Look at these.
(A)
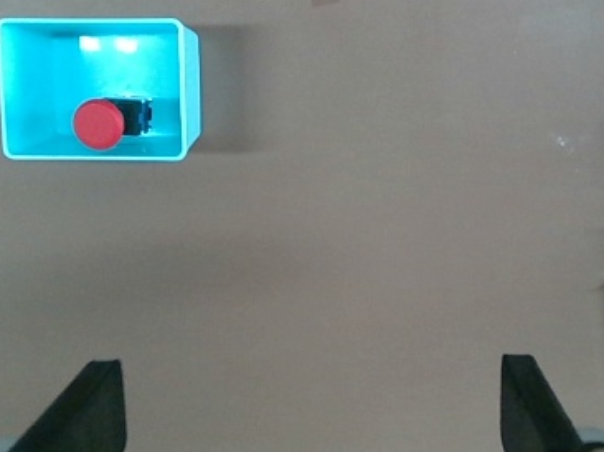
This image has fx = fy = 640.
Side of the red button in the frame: left.
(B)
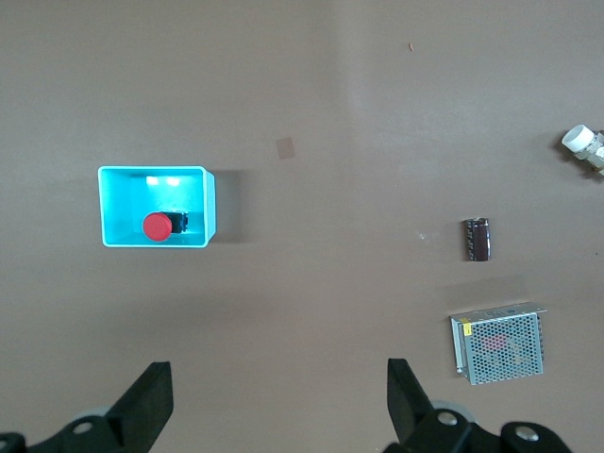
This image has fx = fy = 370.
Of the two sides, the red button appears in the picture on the left.
